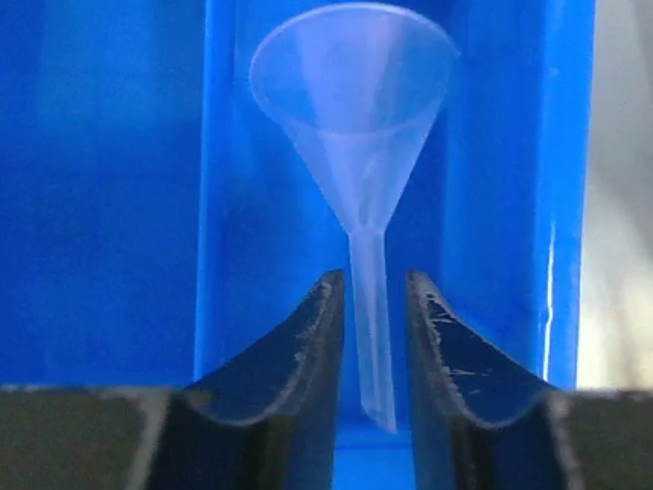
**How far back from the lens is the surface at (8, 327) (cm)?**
20.5cm from the camera.

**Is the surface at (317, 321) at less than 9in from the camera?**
yes

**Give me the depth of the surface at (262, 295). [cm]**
The depth is 21.0cm.

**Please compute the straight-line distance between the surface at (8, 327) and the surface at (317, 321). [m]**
My estimate is 0.134m.

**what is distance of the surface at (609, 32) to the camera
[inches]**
Maybe 8.5in.

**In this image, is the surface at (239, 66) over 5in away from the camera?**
yes

